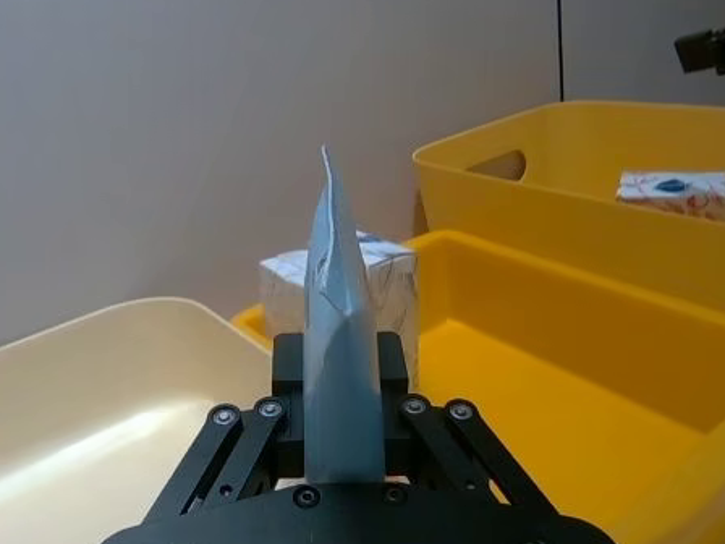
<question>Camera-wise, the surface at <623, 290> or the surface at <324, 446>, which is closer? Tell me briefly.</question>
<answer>That would be the surface at <324, 446>.</answer>
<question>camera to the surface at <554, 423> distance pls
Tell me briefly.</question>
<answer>Around 367 mm.</answer>
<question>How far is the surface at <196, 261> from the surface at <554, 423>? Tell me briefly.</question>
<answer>Close to 239 mm.</answer>
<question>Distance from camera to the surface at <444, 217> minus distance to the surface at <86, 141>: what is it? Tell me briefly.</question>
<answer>Just about 106 mm.</answer>
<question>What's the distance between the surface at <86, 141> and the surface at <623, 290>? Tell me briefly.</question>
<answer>Approximately 311 mm.</answer>
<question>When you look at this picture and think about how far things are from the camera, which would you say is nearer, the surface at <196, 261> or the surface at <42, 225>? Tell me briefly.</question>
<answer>The surface at <42, 225>, by the look of it.</answer>
